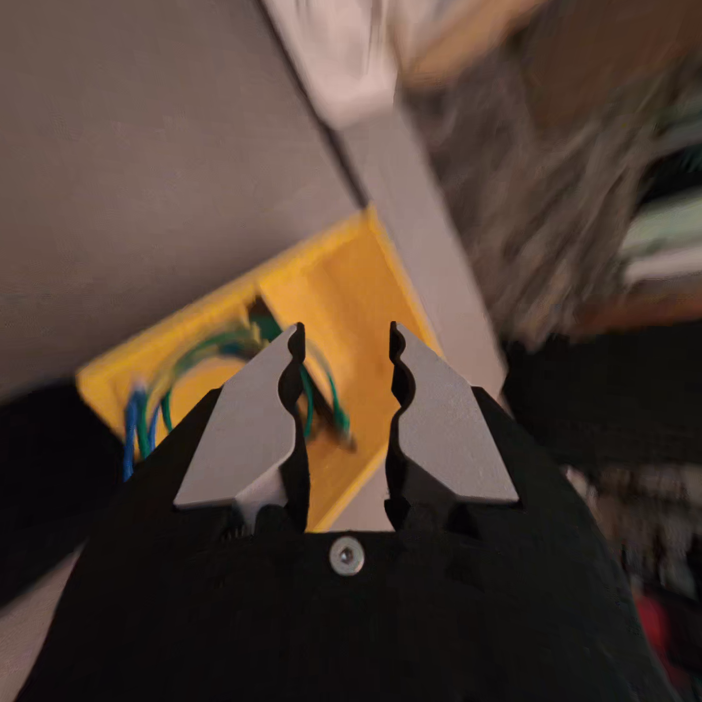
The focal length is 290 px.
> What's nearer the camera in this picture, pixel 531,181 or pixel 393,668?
pixel 393,668
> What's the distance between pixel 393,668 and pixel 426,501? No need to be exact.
3 cm
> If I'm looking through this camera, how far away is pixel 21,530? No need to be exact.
22 cm
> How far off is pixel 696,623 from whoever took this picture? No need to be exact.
243 cm
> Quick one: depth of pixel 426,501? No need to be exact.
7 cm
